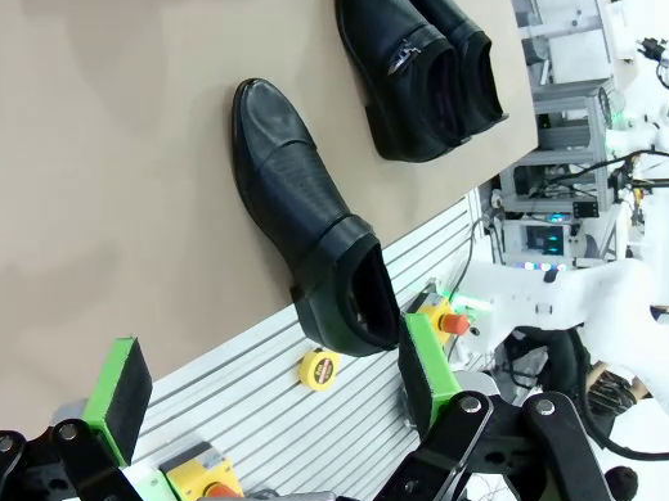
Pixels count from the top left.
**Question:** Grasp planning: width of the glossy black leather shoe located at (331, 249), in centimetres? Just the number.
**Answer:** 7.3

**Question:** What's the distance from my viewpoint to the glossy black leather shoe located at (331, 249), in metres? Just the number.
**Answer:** 0.369

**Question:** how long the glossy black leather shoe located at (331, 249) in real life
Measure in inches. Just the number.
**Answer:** 10.3

